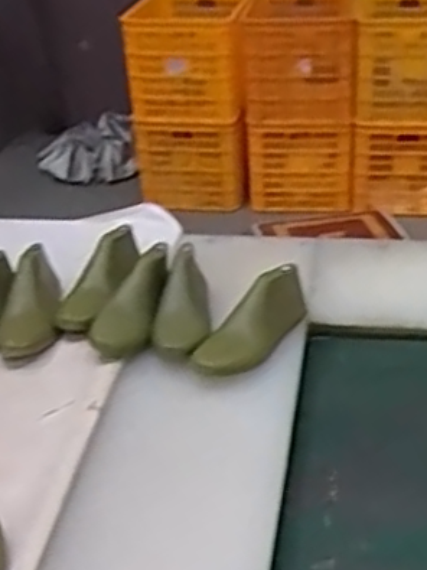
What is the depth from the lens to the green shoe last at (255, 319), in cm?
111.2
